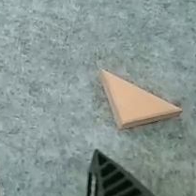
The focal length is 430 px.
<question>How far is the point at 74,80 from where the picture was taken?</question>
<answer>Around 22.7 cm.</answer>
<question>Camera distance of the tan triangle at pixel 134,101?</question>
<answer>Around 22.9 cm.</answer>
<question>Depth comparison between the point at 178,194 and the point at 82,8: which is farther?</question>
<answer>The point at 82,8.</answer>
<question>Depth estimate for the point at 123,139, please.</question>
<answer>Around 22.1 cm.</answer>
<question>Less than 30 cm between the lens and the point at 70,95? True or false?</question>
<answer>True.</answer>
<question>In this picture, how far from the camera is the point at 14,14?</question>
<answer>Around 24.6 cm.</answer>
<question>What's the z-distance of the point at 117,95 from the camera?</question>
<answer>Around 22.7 cm.</answer>
